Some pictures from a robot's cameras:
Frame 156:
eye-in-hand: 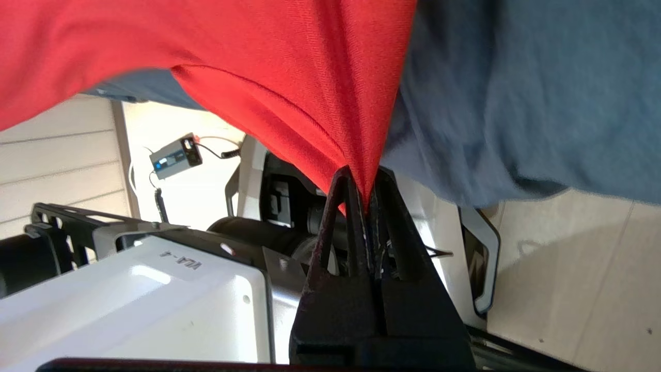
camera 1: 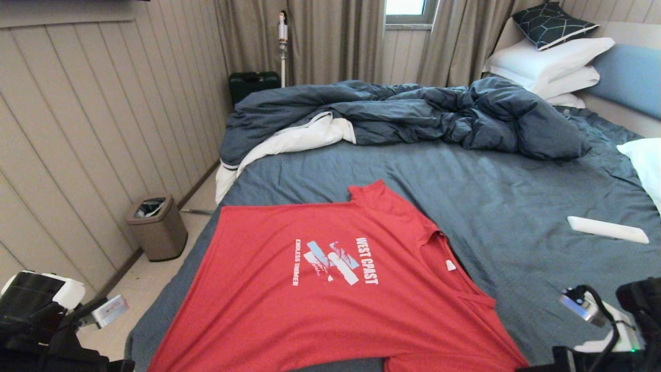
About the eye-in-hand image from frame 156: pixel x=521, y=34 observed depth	0.132 m
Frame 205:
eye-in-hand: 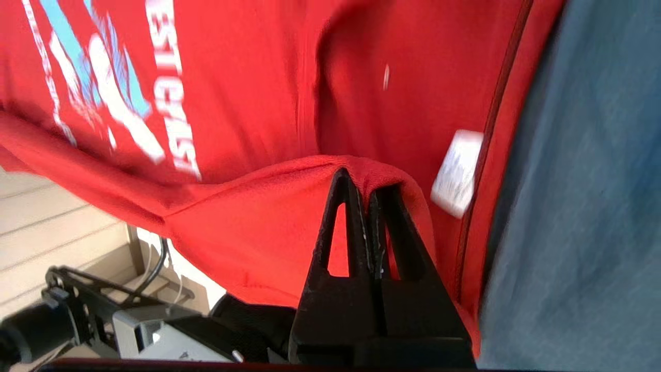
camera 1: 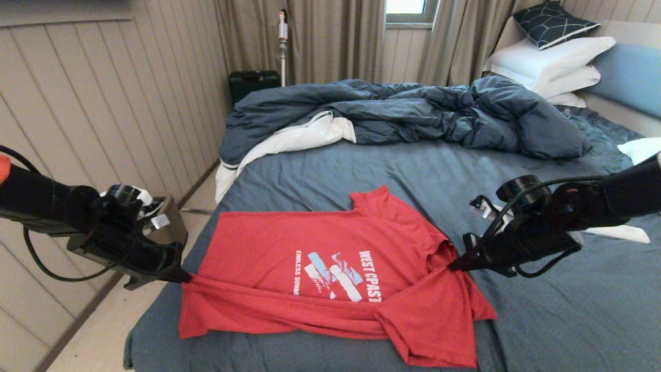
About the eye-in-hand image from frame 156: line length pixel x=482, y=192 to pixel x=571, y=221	0.538 m
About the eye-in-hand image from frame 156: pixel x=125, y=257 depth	0.373 m
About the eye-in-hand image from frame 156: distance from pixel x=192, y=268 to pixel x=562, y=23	0.357 m
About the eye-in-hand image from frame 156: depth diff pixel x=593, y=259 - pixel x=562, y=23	0.514 m
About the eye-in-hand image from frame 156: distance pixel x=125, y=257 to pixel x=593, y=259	0.784 m
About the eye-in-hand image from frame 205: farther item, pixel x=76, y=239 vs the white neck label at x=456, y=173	pixel x=76, y=239
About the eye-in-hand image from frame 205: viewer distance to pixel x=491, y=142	0.130 m
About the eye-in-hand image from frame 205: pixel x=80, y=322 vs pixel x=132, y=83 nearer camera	pixel x=132, y=83
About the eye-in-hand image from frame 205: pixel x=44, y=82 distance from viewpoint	0.302 m
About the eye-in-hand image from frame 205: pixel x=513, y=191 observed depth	0.132 m
